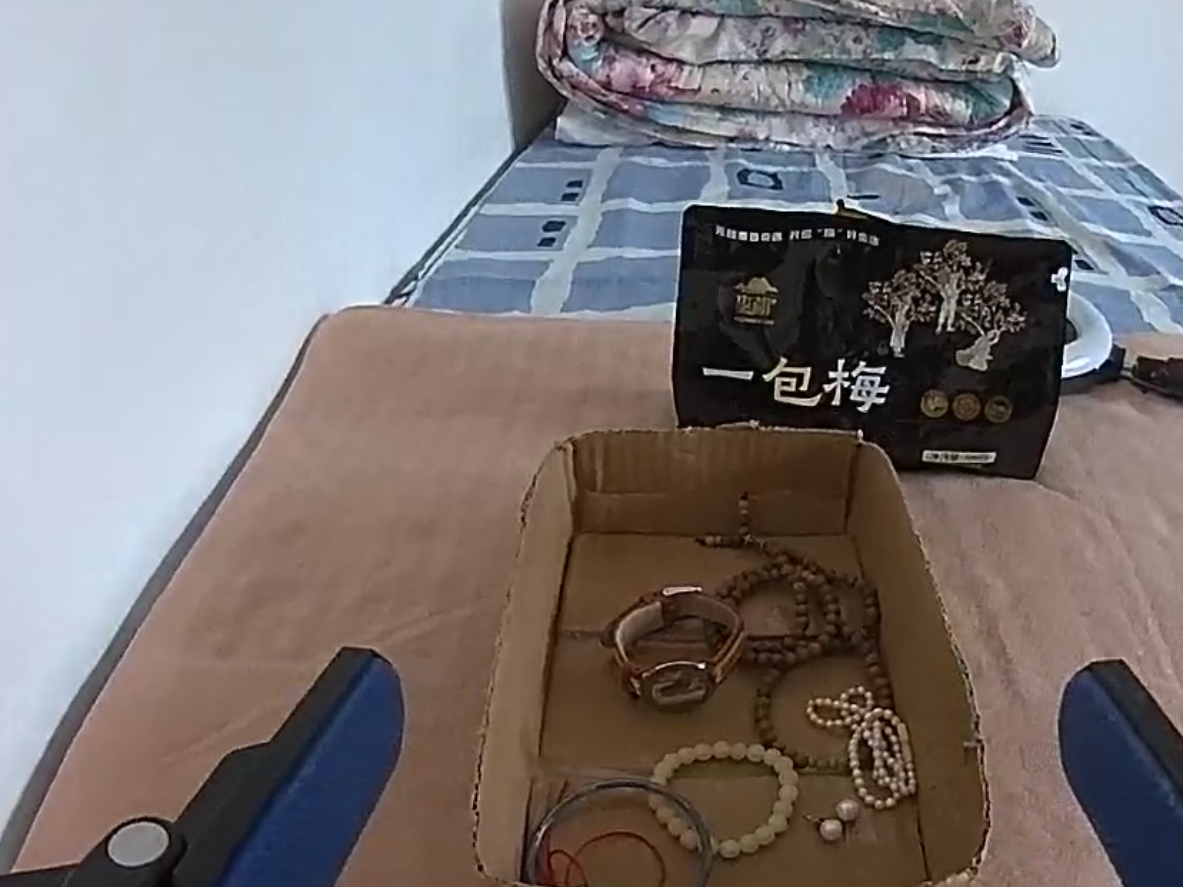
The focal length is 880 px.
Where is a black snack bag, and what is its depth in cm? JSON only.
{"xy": [913, 336], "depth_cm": 51.9}
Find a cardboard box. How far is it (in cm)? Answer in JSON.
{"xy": [619, 509], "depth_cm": 47.1}
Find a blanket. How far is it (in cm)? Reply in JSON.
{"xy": [762, 32], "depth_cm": 115.4}
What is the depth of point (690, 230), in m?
0.512
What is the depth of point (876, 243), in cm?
50.3
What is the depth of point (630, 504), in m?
0.470
